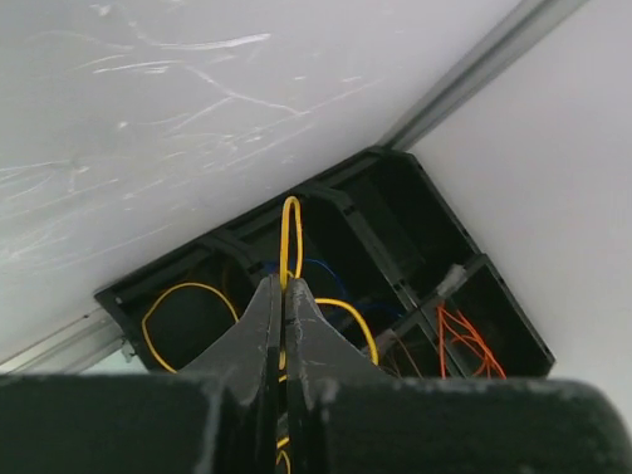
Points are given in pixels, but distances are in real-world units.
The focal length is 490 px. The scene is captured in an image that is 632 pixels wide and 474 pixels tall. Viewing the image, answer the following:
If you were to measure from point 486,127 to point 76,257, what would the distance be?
413 mm

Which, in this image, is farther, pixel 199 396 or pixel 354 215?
pixel 354 215

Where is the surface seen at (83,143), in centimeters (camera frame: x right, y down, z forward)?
(-9.0, -3.6, 18.5)

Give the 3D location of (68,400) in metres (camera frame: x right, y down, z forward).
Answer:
(-0.017, 0.011, 0.033)

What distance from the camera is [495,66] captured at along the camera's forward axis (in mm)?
469

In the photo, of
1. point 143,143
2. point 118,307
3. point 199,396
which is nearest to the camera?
point 199,396

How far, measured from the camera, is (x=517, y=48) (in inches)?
17.62

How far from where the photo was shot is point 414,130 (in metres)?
0.566

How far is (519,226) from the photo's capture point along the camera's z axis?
54.2 centimetres

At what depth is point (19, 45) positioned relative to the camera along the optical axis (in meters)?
0.121

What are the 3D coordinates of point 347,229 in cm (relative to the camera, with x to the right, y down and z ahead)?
(3.1, -0.8, 49.5)

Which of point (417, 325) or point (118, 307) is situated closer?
point (118, 307)

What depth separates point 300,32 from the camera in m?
0.212

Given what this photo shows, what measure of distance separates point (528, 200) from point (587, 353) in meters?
0.185

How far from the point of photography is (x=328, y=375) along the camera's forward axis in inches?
3.15

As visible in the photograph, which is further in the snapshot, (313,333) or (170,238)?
(170,238)

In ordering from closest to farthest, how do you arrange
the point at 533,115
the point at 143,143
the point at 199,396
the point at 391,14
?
the point at 199,396 → the point at 143,143 → the point at 391,14 → the point at 533,115

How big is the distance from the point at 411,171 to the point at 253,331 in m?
0.487

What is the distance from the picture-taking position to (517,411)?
3.4cm

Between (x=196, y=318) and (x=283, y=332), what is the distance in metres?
0.381

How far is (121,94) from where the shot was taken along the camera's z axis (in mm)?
170

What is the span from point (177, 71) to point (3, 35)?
70mm

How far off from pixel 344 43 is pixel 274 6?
81 millimetres
